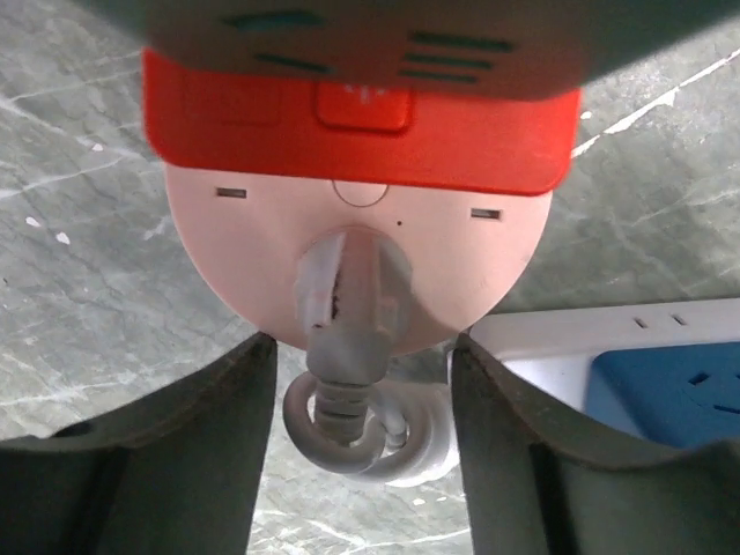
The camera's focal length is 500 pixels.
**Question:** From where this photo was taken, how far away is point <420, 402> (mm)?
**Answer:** 143 mm.

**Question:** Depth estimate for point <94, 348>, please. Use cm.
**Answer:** The depth is 19.0 cm.

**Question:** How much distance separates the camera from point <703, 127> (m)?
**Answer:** Roughly 0.153 m.

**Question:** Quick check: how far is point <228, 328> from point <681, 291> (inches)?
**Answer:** That's roughly 6.5 in.

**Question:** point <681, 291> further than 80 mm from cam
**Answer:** yes

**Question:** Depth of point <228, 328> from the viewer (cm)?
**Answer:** 18.5 cm or so.

